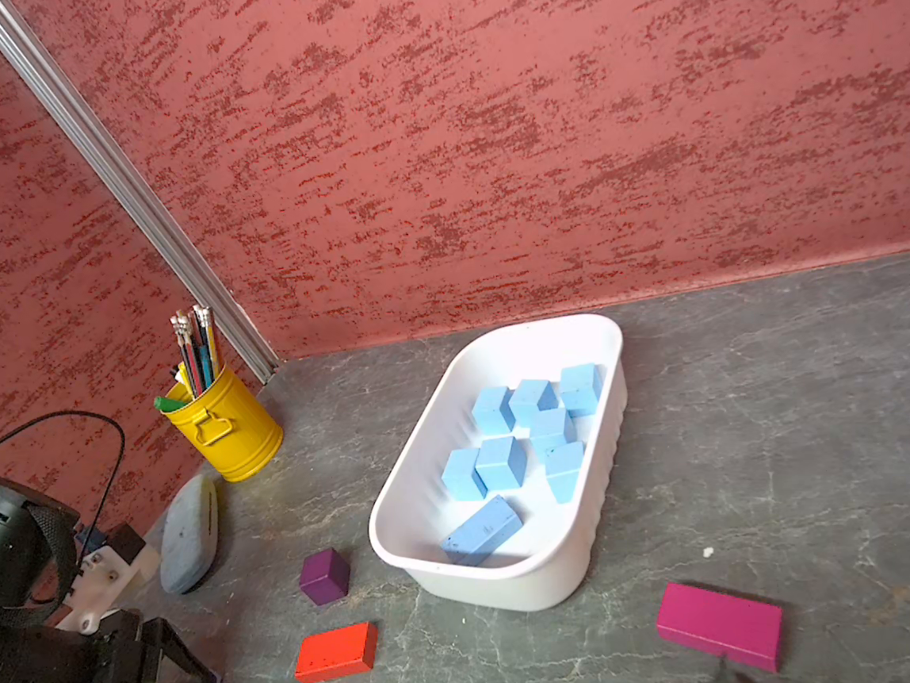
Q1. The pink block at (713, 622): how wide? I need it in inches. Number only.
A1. 1.2

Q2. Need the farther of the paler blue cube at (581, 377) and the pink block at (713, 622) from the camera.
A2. paler blue cube

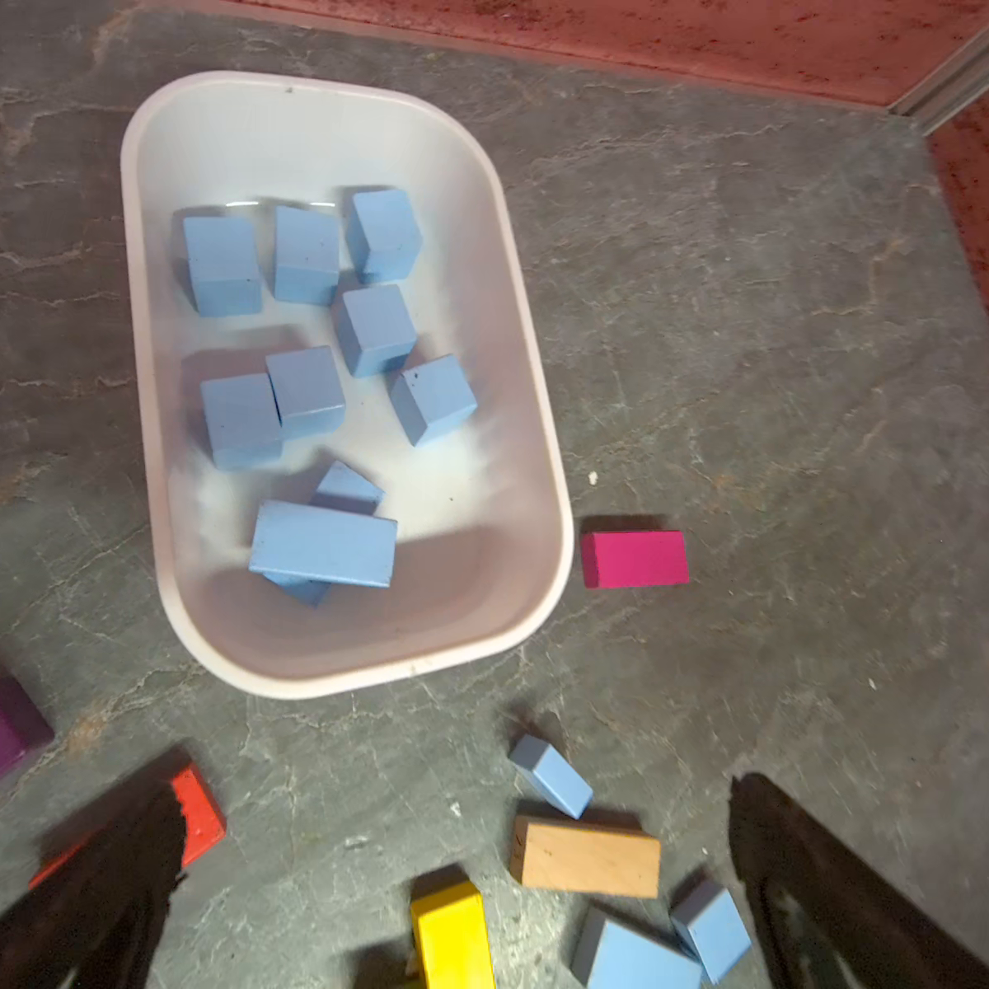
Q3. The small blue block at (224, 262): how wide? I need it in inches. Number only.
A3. 1.2

